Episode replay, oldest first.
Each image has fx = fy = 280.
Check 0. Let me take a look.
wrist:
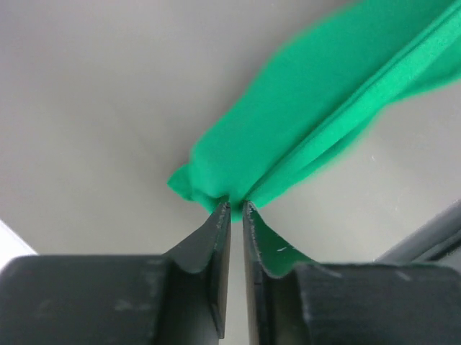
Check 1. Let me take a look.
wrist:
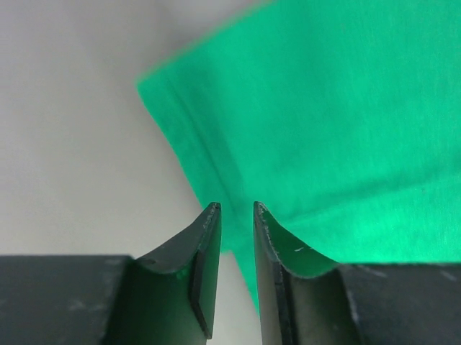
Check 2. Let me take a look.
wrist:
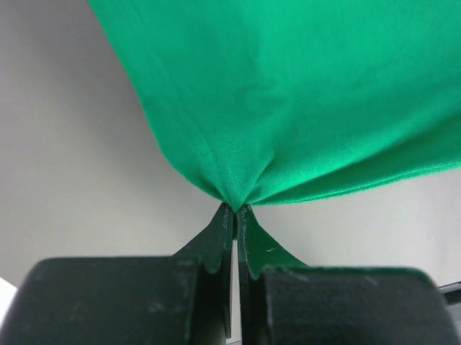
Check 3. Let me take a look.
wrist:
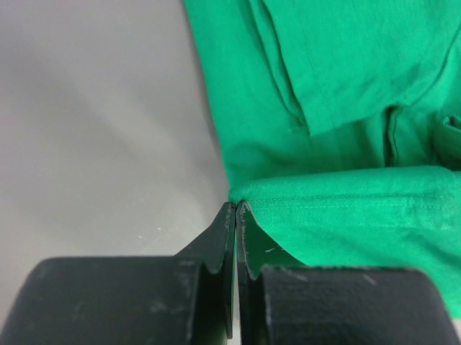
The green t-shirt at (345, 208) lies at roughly 15.9 cm from the camera.
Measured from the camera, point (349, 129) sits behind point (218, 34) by 2.5 cm.
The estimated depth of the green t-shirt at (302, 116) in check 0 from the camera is 26.1 cm.
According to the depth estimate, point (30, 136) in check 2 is 17.4 cm from the camera.
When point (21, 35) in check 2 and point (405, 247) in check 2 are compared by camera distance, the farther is point (405, 247) in check 2.
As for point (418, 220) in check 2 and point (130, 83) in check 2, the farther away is point (418, 220) in check 2.
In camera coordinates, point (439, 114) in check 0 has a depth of 26.4 cm.
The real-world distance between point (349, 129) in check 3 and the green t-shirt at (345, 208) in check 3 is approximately 5.0 cm.
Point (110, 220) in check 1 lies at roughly 22.4 cm from the camera.
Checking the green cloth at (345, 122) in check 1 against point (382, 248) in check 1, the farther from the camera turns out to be point (382, 248) in check 1.
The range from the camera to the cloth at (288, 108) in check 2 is 15.9 cm.
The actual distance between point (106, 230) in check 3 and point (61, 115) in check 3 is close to 7.9 cm.
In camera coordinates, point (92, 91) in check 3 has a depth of 15.8 cm.
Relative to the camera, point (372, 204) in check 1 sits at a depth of 16.9 cm.
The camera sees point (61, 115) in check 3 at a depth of 16.0 cm.
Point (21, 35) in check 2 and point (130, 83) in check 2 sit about 5.6 cm from each other.
